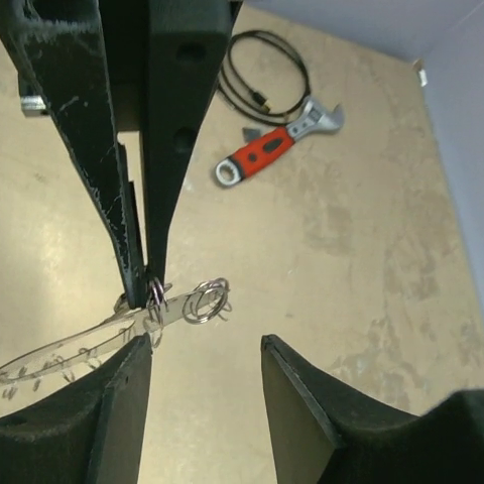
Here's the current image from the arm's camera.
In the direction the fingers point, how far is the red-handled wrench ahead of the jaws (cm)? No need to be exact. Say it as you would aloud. Thirty-eight centimetres.
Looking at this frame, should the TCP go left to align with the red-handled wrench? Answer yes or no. No.
